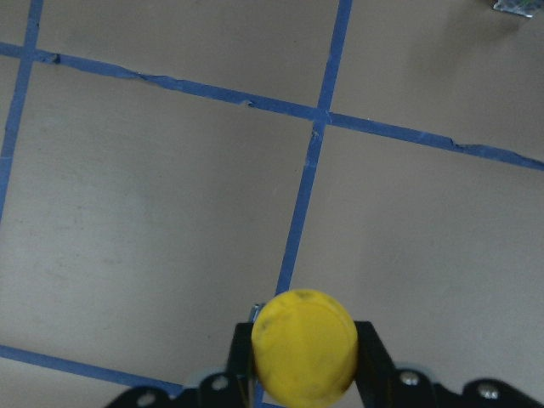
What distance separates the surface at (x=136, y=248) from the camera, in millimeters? around 315 millimeters
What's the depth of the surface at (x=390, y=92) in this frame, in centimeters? around 30.7 centimeters
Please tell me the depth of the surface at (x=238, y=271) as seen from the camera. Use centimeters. around 31.6 centimeters
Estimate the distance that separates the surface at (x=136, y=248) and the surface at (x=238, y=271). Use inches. around 3.3 inches
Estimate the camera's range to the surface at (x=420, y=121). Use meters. around 0.308 meters
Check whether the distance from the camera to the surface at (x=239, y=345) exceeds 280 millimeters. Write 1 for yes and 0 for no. 0
